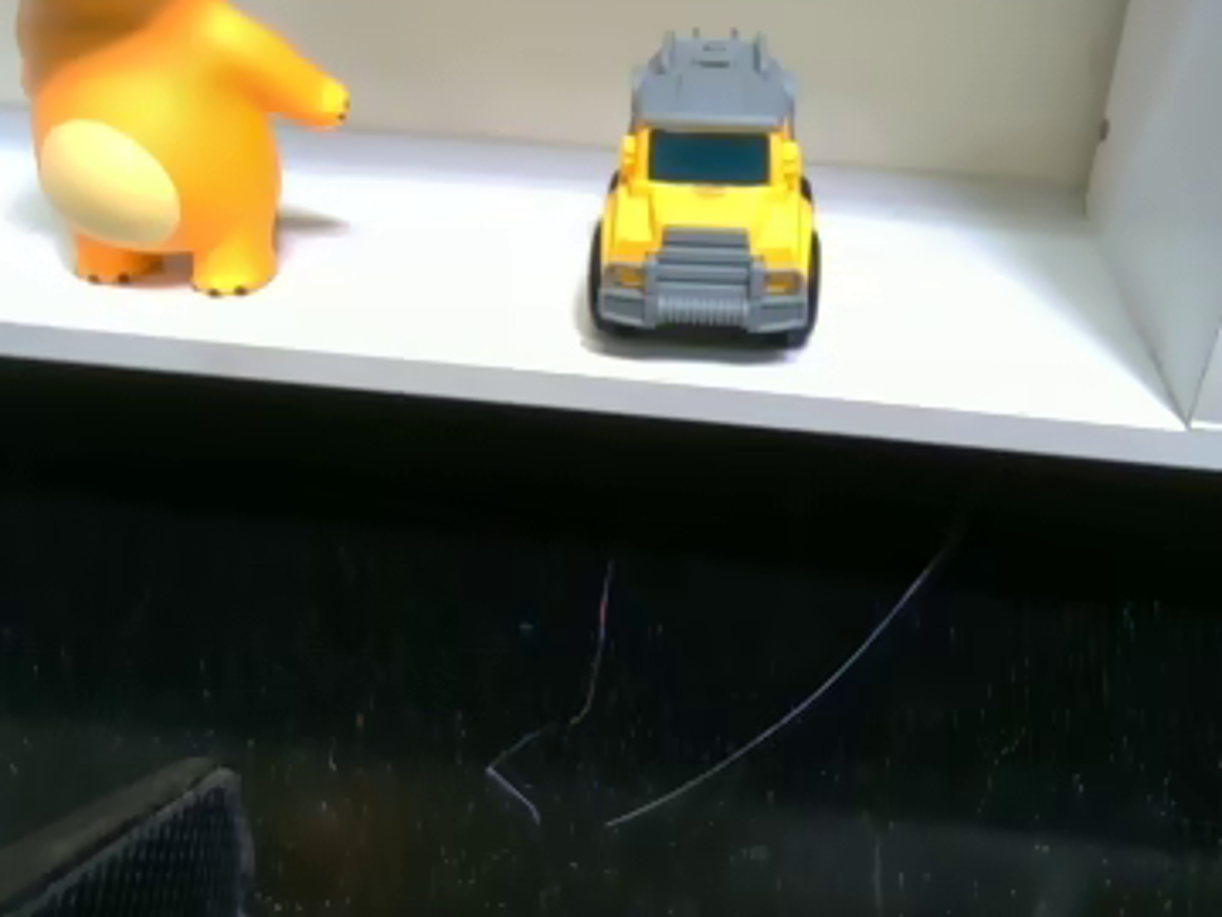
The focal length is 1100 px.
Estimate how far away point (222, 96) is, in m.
0.30
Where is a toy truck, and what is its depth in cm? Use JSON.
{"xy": [704, 266], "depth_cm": 28.7}
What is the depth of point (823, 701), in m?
0.33
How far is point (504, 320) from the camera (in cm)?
32.5
